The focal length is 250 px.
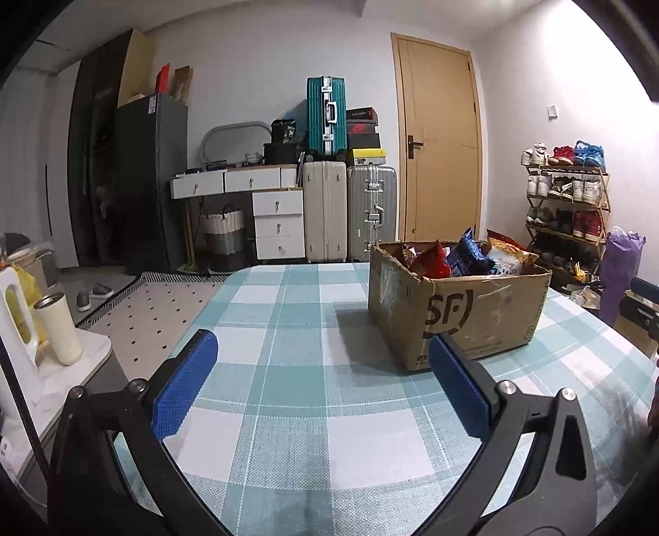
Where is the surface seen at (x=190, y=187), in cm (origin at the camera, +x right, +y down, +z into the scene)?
(-92.7, -49.3, 155.1)

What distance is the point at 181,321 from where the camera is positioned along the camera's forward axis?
44.12 inches

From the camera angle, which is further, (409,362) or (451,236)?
(451,236)

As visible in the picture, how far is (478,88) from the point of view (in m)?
1.888

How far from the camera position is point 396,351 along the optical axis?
26.5 centimetres

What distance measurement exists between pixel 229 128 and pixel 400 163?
5.042 feet

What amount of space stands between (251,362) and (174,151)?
2082 millimetres

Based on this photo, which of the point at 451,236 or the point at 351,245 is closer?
the point at 351,245

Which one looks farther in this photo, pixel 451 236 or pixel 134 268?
pixel 451 236

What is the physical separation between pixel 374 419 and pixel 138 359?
1065 mm

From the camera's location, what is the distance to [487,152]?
2107 mm

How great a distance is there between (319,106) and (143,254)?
1.764 meters

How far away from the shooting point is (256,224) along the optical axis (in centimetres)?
171.3

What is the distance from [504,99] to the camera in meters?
1.616

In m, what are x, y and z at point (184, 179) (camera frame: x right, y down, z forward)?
(-0.973, -0.558, 1.535)

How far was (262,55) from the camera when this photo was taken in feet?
5.620

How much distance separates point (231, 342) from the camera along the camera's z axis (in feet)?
0.962

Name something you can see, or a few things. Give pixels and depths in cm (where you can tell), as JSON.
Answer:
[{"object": "teal checked cloth", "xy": [288, 330], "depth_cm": 32.7}, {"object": "door", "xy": [440, 156], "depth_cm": 211.9}, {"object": "brown cardboard box", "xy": [461, 313], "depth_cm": 21.0}, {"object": "white side stand", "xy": [61, 371]}, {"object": "cream tumbler", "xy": [57, 330]}]
